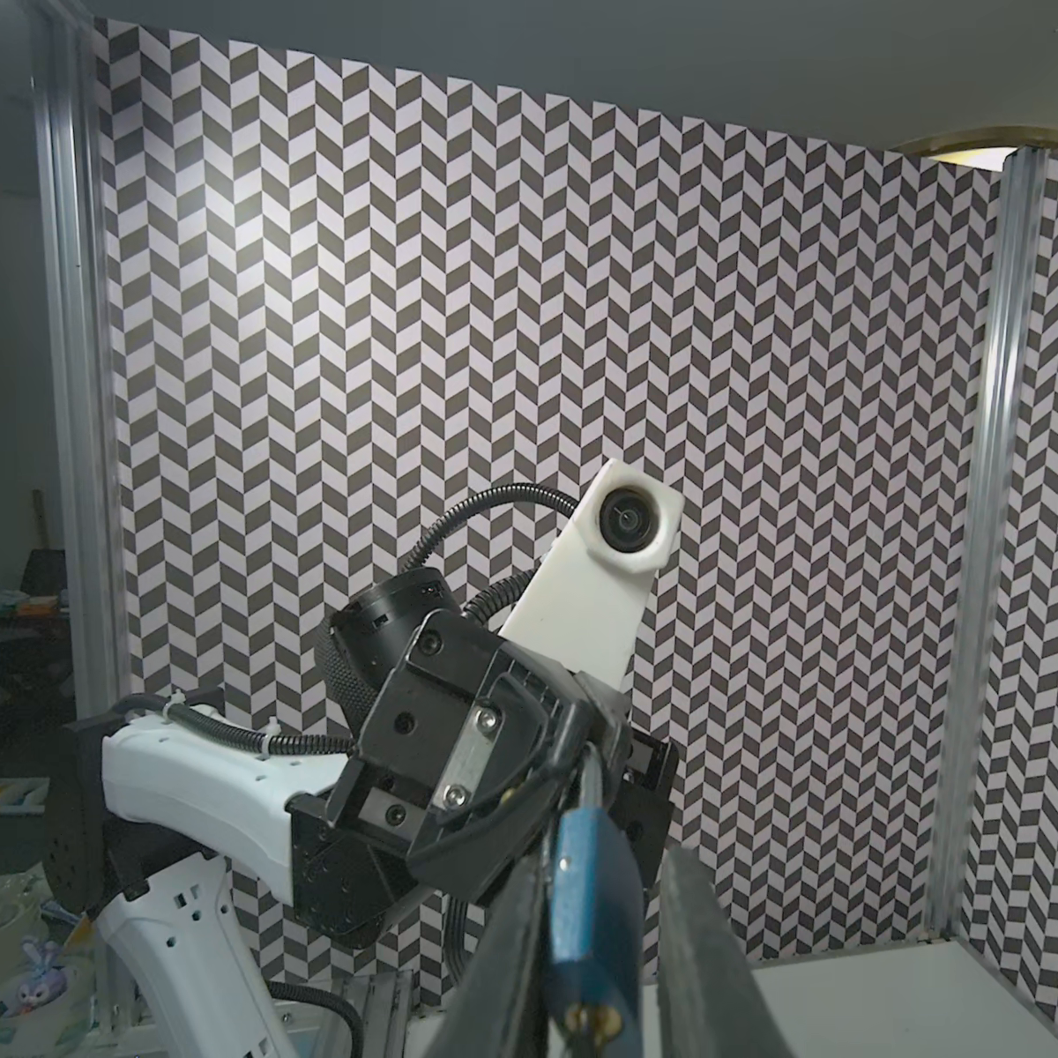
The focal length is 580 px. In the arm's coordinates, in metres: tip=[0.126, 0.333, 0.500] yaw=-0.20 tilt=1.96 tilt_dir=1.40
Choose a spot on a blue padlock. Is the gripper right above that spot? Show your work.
Blue padlock: at (592, 986)
Where the gripper would land: (581, 897)
Gap right in the image ≈ 0.001 m
Gap up in the image ≈ -0.021 m
Image right, in the arm's axes = (cos(yaw), sin(yaw)) = (cos(-0.20), sin(-0.20)) = (0.980, -0.199)
Image up, in the arm's axes = (-sin(yaw), cos(yaw)) = (0.199, 0.980)
Move = gap right × image right + gap up × image up = 0.001 × (0.980, -0.199) + (-0.021) × (0.199, 0.980) = (-0.003, -0.021) m
New position = tip + move = (0.126, 0.333) + (-0.003, -0.021) = (0.123, 0.312) m
Distance to move = √((-0.003)² + (-0.021)²) = 0.021 m
Lined up (within 0.02 m)? 0.021 ≥ 0.02, so no
